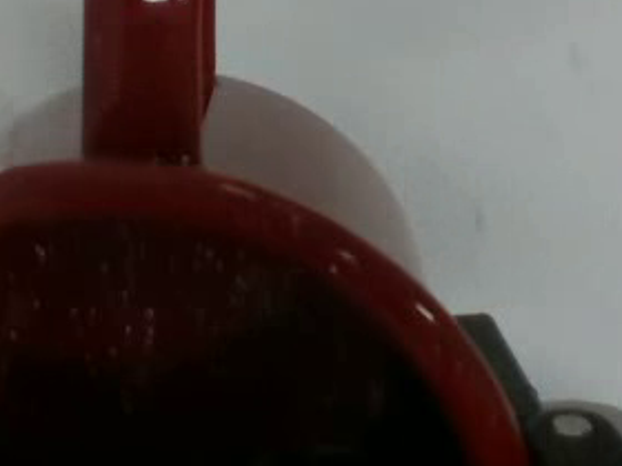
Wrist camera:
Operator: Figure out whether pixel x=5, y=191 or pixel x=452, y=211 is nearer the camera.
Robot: Pixel x=5, y=191 is closer to the camera.
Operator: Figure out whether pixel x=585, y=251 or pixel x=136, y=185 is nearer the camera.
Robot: Pixel x=136, y=185 is closer to the camera.
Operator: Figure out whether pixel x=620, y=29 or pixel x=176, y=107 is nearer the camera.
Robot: Pixel x=176, y=107 is closer to the camera.
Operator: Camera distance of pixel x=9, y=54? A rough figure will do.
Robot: Looks like 10 inches.
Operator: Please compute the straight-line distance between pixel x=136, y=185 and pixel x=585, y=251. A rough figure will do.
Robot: About 5 inches, straight-line.
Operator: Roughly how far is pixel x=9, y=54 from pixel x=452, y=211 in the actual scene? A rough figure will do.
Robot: It comes to 4 inches.
